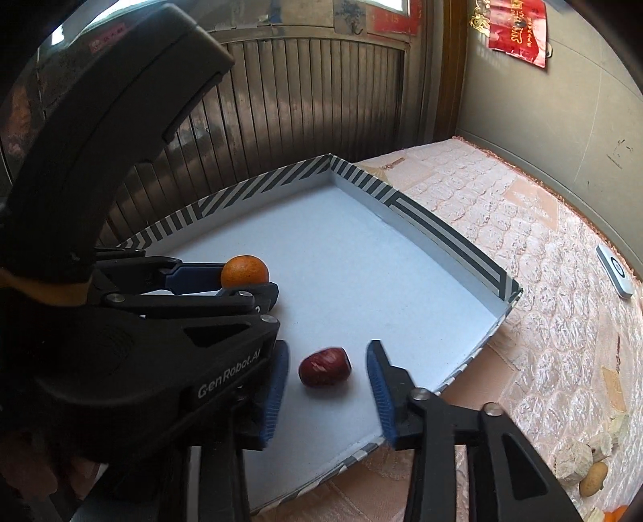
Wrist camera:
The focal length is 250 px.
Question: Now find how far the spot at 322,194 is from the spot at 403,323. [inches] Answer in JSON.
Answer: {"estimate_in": 6.3}

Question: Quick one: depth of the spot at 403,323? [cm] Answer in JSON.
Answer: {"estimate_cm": 15.3}

